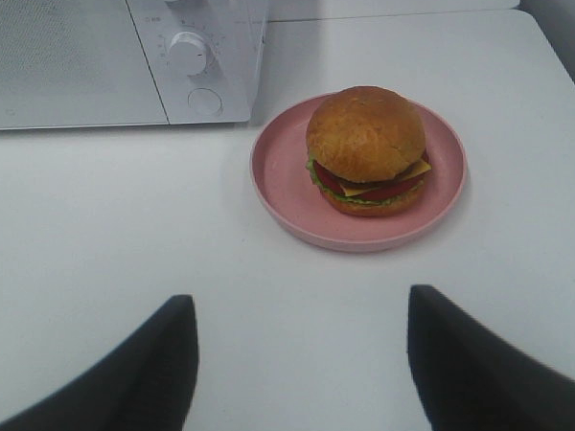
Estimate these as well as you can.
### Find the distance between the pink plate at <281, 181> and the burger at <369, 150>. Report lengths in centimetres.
12.1 centimeters

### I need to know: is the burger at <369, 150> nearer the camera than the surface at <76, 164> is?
yes

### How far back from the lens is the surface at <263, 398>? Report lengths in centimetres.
35.1 centimeters

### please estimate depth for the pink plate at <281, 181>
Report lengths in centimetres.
47.9 centimeters

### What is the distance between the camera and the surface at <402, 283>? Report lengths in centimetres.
40.2 centimeters

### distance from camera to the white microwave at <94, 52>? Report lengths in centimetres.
46.3 centimeters

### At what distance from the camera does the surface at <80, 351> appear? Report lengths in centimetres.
38.6 centimeters

